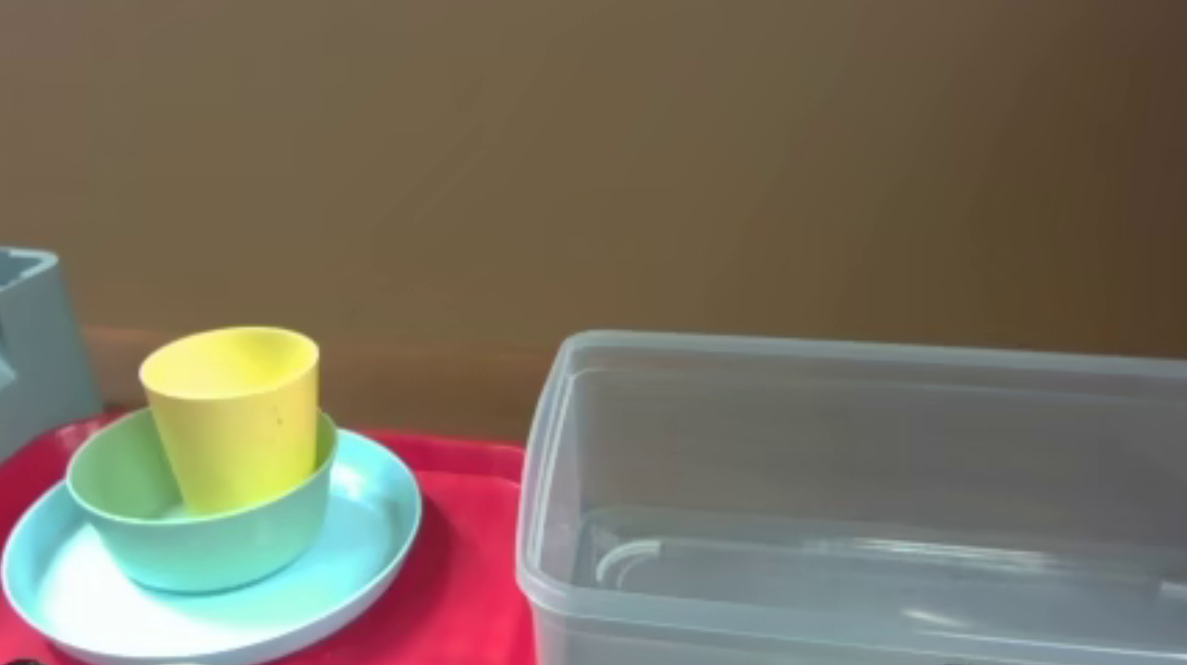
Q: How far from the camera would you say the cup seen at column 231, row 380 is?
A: 39.6 cm
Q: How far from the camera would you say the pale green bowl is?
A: 36.1 cm
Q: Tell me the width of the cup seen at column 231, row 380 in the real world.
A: 6.7 cm
